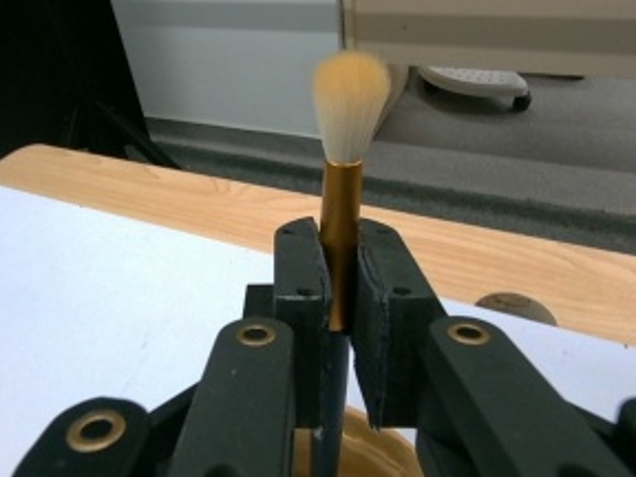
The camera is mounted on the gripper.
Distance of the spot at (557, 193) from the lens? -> About 134.0 centimetres
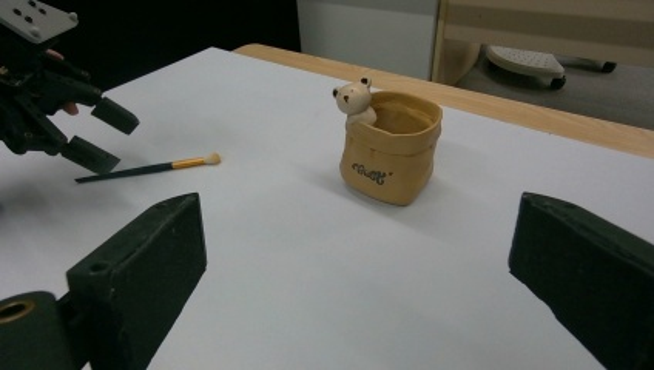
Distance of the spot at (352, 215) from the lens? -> About 29.5 centimetres
